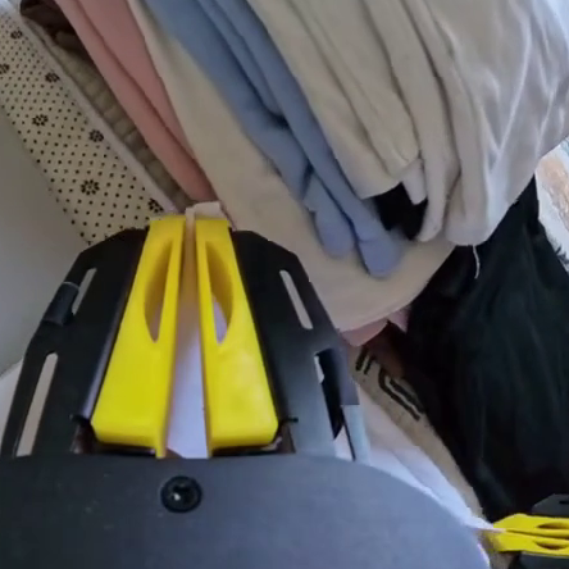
From the lens, point x=451, y=272 is about twenty-three centimetres away.
From the viewpoint of this photo, point x=62, y=403 is six centimetres away.
Out of point x=390, y=381 and point x=233, y=9, closest to the camera is point x=233, y=9.
The photo places point x=369, y=297 at a depth of twenty-two centimetres.
The nearer to the camera, of point x=237, y=523 and point x=99, y=196, is point x=237, y=523.
